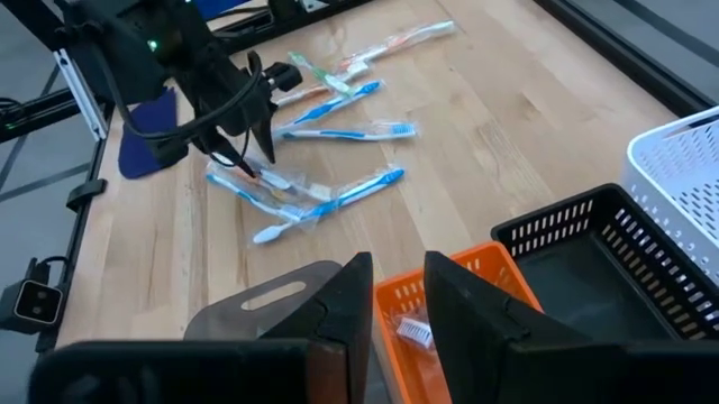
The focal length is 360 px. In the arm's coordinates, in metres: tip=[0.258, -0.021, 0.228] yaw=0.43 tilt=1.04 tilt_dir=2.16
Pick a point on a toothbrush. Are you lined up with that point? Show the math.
Toothbrush: at (413, 329)
Where the gripper would land, going straight down: (449, 397)
Gap right in the image ≈ -0.019 m
Gap up in the image ≈ 0.045 m
Image right, in the arm's axes = (cos(yaw), sin(yaw)) = (cos(0.43), sin(0.43)) = (0.909, 0.417)
Image up, in the arm's axes = (-sin(yaw), cos(yaw)) = (-0.417, 0.909)
Move = gap right × image right + gap up × image up = -0.019 × (0.909, 0.417) + 0.045 × (-0.417, 0.909) = (-0.036, 0.033) m
Target = tip + move = (0.258, -0.021) + (-0.036, 0.033) = (0.222, 0.012) m
Length of the move = √((-0.036)² + 0.033²) = 0.049 m
Lined up (within 0.02 m)? 0.049 ≥ 0.02, so no
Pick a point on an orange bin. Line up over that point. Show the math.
Orange bin: at (422, 375)
Where the gripper would land, going straight down: (449, 397)
Gap right in the image ≈ -0.019 m
Gap up in the image ≈ 0.016 m
Image right, in the arm's axes = (cos(yaw), sin(yaw)) = (cos(0.43), sin(0.43)) = (0.909, 0.417)
Image up, in the arm's axes = (-sin(yaw), cos(yaw)) = (-0.417, 0.909)
Move = gap right × image right + gap up × image up = -0.019 × (0.909, 0.417) + 0.016 × (-0.417, 0.909) = (-0.024, 0.007) m
Target = tip + move = (0.258, -0.021) + (-0.024, 0.007) = (0.234, -0.014) m
Length of the move = √((-0.024)² + 0.007²) = 0.025 m
Lined up to begin with (within 0.02 m)? 0.025 ≥ 0.02, so no
